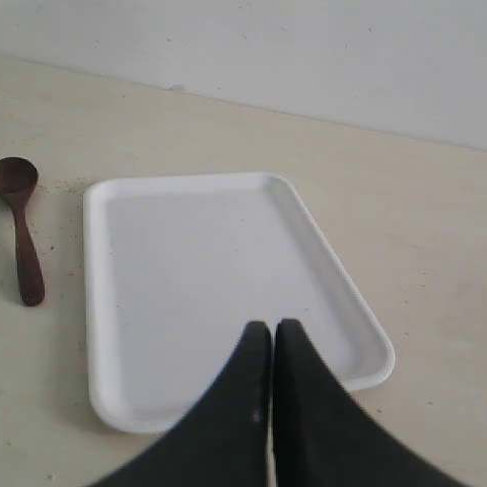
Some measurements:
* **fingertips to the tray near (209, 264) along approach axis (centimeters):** 27.0
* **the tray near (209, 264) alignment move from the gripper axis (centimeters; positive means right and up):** -5.2, -10.3
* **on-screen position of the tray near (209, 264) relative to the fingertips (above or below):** above
